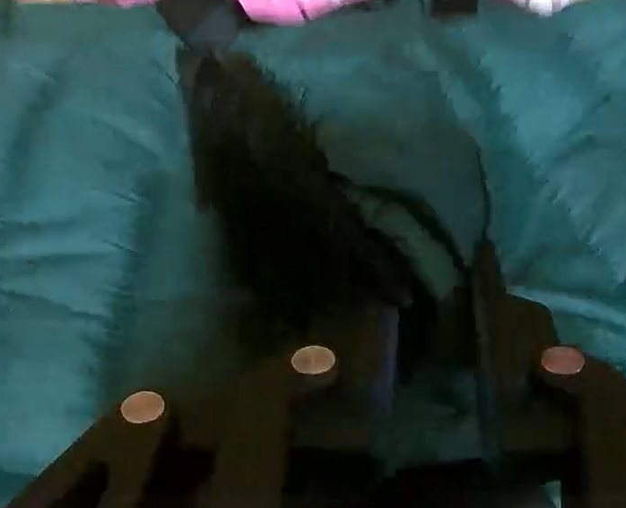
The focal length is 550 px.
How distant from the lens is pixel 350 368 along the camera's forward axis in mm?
81

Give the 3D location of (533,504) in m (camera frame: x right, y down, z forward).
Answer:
(0.062, 0.081, 0.150)

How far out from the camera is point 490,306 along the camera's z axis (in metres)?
0.088

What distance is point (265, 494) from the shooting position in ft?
0.198

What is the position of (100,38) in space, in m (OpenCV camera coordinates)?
(-0.112, -0.101, 0.252)

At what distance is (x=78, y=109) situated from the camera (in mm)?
220

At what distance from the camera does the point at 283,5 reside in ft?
0.977

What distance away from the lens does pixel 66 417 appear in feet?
0.493

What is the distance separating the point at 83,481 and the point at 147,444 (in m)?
0.011

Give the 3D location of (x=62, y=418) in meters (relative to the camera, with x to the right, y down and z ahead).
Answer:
(-0.076, 0.052, 0.150)

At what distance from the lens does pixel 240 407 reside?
7.4cm

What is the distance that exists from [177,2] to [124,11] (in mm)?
30

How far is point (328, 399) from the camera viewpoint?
0.251 ft

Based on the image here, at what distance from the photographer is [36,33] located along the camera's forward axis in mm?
245
